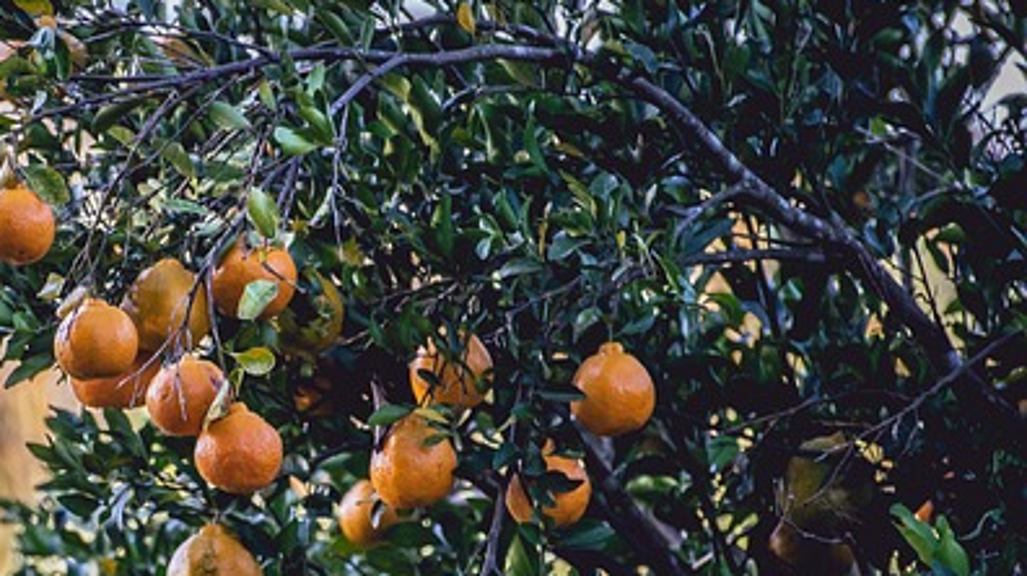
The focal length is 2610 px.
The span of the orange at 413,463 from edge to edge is 0.07 meters.
